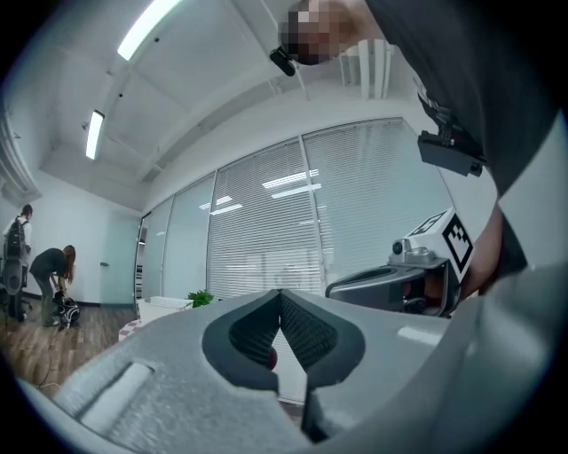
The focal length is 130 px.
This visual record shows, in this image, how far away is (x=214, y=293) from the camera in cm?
115.7

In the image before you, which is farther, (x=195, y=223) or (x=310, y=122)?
(x=195, y=223)

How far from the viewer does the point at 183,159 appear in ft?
7.472

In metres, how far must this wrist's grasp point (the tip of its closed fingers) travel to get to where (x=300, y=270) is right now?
0.880

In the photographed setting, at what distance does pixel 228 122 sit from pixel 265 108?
76.8 cm

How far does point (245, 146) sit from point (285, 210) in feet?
3.470

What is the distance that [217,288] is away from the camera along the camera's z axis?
3.806ft

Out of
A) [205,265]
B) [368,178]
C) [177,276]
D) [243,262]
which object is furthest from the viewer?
[177,276]

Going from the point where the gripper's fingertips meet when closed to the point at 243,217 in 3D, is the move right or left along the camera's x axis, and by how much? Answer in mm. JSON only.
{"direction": "left", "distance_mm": 375}

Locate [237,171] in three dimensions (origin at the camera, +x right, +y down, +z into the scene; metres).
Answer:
(-0.521, -0.627, 1.460)

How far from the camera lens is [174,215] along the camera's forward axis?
1.840m

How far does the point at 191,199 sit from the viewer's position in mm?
1721

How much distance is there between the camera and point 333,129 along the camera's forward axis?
1.093 metres

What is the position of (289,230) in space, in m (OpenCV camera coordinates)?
(0.060, 0.039, 1.046)

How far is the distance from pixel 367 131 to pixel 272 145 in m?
0.978

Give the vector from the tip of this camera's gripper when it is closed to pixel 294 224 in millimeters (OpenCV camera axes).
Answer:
(86, -57, 932)

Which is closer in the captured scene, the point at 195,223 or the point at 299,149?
the point at 299,149

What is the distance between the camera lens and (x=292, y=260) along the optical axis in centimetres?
97.8

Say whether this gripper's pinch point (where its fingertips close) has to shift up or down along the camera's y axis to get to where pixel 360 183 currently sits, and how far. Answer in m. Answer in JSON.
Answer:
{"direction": "up", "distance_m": 0.376}

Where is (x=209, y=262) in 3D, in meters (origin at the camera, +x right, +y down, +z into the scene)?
(-0.749, 0.383, 1.268)

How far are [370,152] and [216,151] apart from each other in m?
1.965

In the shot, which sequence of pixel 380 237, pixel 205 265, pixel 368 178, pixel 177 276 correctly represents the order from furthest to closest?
pixel 177 276 > pixel 205 265 > pixel 368 178 > pixel 380 237

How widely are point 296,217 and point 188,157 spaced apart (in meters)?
2.589

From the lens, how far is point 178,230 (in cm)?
166.9

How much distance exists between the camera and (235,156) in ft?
4.957

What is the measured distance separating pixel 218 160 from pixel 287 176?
1.114m
